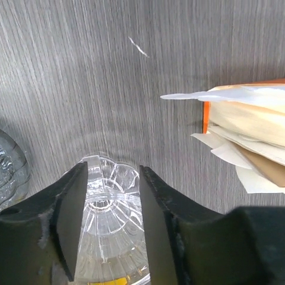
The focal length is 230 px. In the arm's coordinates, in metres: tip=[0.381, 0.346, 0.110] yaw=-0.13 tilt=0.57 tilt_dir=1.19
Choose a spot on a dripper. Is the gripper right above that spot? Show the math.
Dripper: at (110, 220)
Going straight down, the gripper lands at: (100, 131)
Error right in the picture ≈ 0.010 m
Error up in the picture ≈ -0.111 m
Picture right, in the arm's axes = (cos(yaw), sin(yaw)) = (cos(-0.13), sin(-0.13)) = (0.992, -0.130)
Picture up, in the arm's axes = (-sin(yaw), cos(yaw)) = (0.130, 0.992)
Move = error right × picture right + error up × picture up = 0.010 × (0.992, -0.130) + (-0.111) × (0.130, 0.992) = (-0.005, -0.111) m
Target = tip + move = (0.381, 0.346) + (-0.005, -0.111) = (0.376, 0.235) m
Length of the move = √((-0.005)² + (-0.111)²) = 0.111 m
Lined up (within 0.02 m)? 0.111 ≥ 0.02, so no
